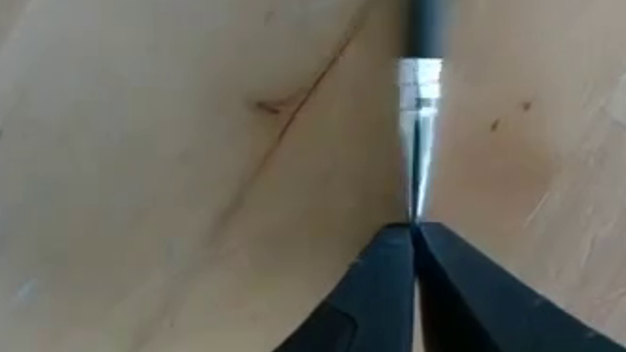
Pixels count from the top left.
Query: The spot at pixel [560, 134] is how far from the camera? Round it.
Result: ~10 cm
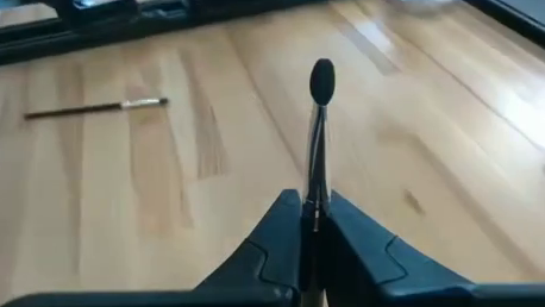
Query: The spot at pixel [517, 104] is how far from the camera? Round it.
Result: ~39 cm
